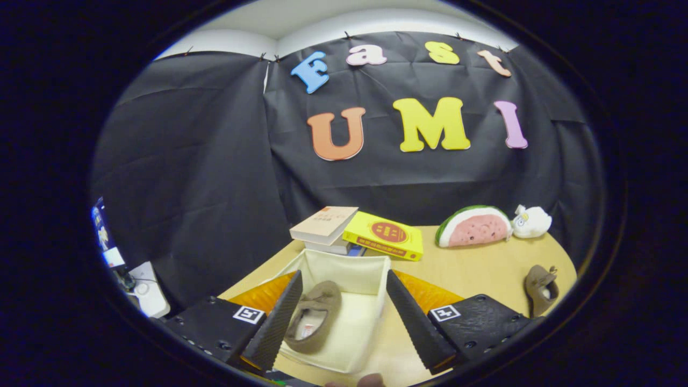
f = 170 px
Which is at a greater distance from the camera, the counter at x=484, y=271 or the watermelon plush at x=473, y=227?
Answer:
The watermelon plush
Let me know the depth of the storage box at x=352, y=269.
Answer:
32 cm
Could you tell me how far apart the yellow book at x=384, y=235 and the point at x=386, y=98 really are?
Answer:
74 cm
